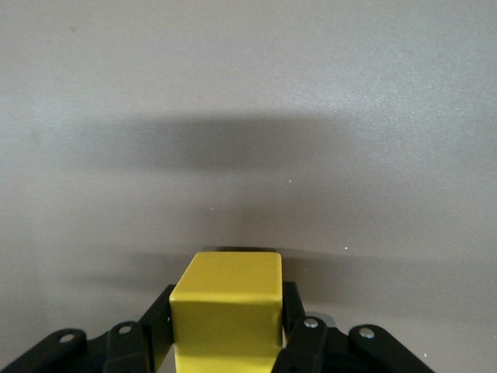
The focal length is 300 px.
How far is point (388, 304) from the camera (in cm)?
17.8
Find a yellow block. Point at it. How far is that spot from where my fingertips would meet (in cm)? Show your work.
Where the fingertips would meet: pixel (230, 297), depth ≈ 16.4 cm
Yellow block: pixel (227, 298), depth ≈ 13.3 cm
Forward = object depth - fingertip depth = 13.3 - 16.4 = -3.1 cm
Right of the fingertips ≈ 0.0 cm
Down from the fingertips ≈ -1.0 cm
Straight-line distance = √(forward² + right² + down²) = √((-3.1)² + 0.0² + (-1.0)²) = 3.3 cm
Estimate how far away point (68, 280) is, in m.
0.213
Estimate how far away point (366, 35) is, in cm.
15.3
